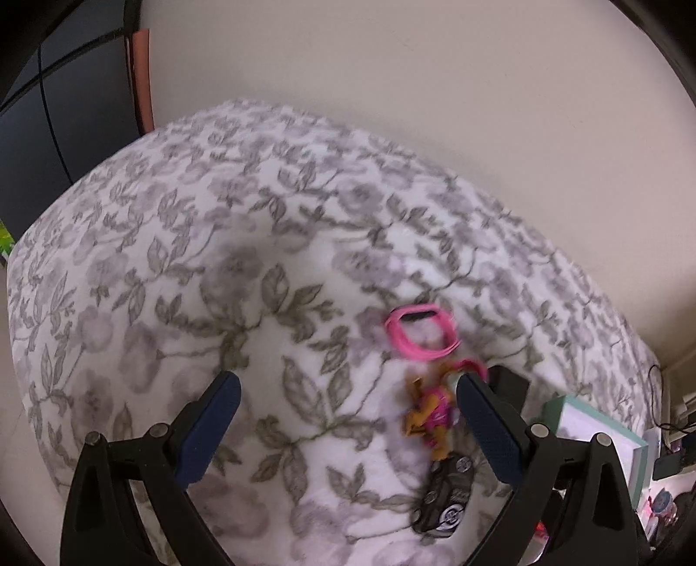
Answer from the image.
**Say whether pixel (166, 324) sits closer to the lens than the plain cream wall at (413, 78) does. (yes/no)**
Yes.

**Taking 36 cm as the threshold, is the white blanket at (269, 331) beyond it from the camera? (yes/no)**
No.

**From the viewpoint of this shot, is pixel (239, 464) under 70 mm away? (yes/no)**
No.

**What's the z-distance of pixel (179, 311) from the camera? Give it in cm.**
Roughly 20.5 cm.

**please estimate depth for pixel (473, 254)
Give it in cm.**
Roughly 29.8 cm.

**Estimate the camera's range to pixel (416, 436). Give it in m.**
Roughly 0.183 m.

